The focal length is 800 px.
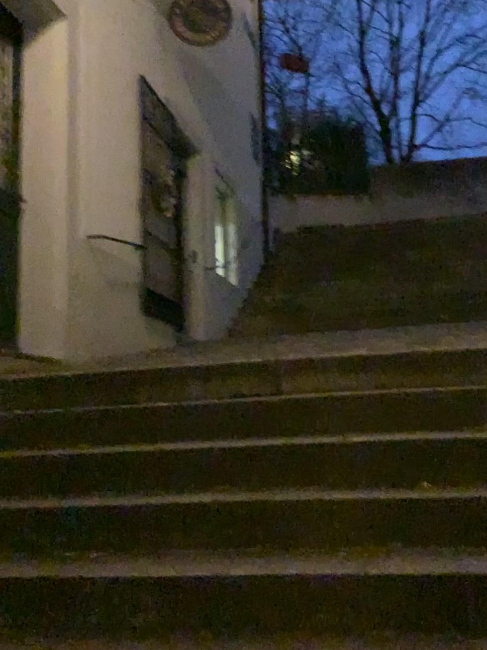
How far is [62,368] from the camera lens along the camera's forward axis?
380 cm

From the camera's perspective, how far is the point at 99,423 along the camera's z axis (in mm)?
3279

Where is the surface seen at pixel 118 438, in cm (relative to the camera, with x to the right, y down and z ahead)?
(-49, 44, 316)

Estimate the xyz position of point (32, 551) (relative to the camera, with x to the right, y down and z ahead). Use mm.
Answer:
(-665, 713, 2595)

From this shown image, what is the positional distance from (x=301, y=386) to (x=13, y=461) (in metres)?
1.17

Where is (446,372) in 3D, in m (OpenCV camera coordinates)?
(0.85, 0.20, 3.30)

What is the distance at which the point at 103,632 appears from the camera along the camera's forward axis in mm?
2242

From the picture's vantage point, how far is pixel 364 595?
2217 mm

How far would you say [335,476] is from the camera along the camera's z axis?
2767mm

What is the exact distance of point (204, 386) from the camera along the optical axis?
3.44m

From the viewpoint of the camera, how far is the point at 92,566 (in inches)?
97.0

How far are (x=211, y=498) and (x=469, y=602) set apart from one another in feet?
3.21

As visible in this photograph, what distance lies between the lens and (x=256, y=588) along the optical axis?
7.56 feet

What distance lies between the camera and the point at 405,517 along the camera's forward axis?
247 centimetres
